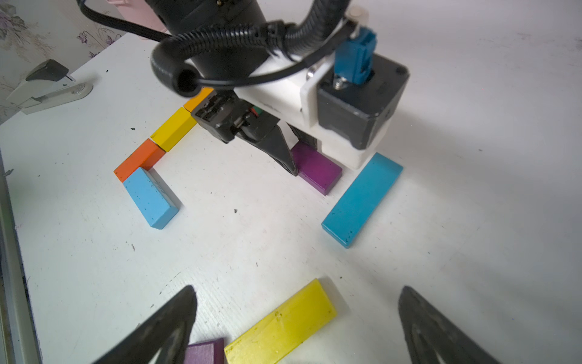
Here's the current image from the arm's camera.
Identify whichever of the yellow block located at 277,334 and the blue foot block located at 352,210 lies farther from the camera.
blue foot block
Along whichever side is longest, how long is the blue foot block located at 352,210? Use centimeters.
9.0
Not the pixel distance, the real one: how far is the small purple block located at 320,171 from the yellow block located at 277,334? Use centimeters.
13.8
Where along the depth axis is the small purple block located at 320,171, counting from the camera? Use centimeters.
21.2
